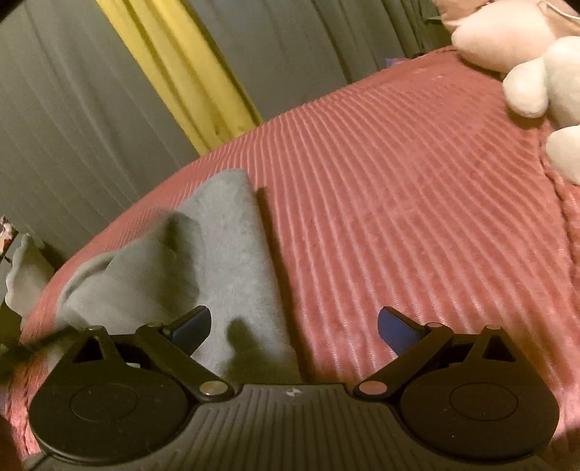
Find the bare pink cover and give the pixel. 417,217
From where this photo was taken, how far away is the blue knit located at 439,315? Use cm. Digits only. No blue knit in this image
